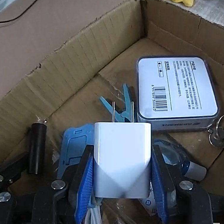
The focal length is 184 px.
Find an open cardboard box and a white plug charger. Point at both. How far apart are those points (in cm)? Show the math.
Open cardboard box: pixel (76, 62), depth ≈ 17.7 cm
White plug charger: pixel (121, 158), depth ≈ 10.5 cm
Offset across the image ≈ 8.5 cm
Depth offset = 17.7 - 10.5 = 7.2 cm
Distance = sqrt(offset across the image^2 + depth offset^2) = sqrt(8.5^2 + 7.2^2) = 11.1 cm
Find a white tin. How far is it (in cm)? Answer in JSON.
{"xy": [177, 88], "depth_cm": 14.9}
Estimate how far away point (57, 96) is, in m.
0.185
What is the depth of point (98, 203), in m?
0.128
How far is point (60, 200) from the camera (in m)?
0.069
